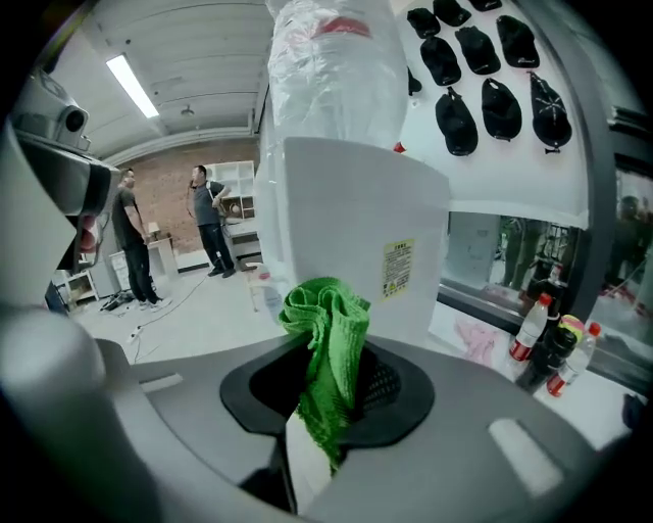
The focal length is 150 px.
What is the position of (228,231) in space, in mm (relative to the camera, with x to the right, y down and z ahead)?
(-1765, -467, 2407)

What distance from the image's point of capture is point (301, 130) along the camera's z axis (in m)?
0.182

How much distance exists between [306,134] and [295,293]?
21.6 centimetres

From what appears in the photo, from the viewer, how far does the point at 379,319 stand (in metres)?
0.176

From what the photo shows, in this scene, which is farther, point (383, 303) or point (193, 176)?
point (193, 176)

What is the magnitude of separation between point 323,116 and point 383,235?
17.5 cm

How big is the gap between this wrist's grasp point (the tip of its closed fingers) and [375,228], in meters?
0.099

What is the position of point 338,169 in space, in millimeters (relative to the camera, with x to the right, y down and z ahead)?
(7, -66, 104)

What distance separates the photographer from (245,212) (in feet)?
8.939

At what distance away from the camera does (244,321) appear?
127.6 centimetres

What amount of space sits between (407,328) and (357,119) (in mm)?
328

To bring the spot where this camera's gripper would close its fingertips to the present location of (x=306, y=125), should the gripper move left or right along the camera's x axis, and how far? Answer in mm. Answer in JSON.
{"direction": "left", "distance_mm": 23}

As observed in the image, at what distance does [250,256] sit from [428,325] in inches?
128.63

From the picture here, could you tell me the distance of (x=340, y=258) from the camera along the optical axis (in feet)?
0.407

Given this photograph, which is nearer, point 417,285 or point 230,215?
point 417,285

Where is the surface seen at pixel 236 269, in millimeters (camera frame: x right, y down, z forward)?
(-1616, 197, 2457)

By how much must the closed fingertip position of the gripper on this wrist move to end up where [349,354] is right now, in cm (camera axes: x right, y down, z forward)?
(1.9, 0.0, -3.0)

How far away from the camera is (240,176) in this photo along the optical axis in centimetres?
250.4

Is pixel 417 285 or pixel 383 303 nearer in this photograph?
pixel 383 303

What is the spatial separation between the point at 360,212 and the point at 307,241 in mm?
51

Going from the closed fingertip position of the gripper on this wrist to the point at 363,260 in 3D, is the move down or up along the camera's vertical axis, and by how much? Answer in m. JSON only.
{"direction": "up", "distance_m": 0.050}

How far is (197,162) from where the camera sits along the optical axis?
2166 millimetres

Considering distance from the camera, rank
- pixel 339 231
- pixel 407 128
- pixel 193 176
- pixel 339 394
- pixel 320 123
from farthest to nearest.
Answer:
pixel 193 176 > pixel 407 128 > pixel 320 123 > pixel 339 231 > pixel 339 394

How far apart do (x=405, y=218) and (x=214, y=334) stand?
5.393ft

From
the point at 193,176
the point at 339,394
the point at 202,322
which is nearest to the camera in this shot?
the point at 339,394

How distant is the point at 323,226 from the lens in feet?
0.360

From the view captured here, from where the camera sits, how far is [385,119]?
16.9 cm
